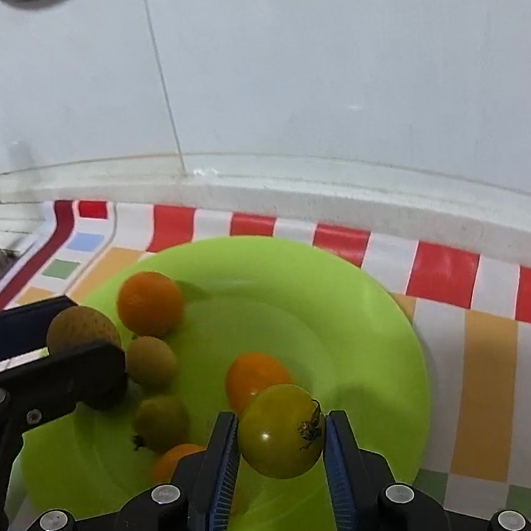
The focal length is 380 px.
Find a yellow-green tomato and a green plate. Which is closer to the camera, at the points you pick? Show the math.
Yellow-green tomato: at (280, 429), depth ≈ 10.6 cm
Green plate: at (283, 299), depth ≈ 22.3 cm
Depths: 10.6 < 22.3
Answer: yellow-green tomato
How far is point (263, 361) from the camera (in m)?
0.170
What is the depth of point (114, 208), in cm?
30.3
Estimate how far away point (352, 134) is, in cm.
21.6
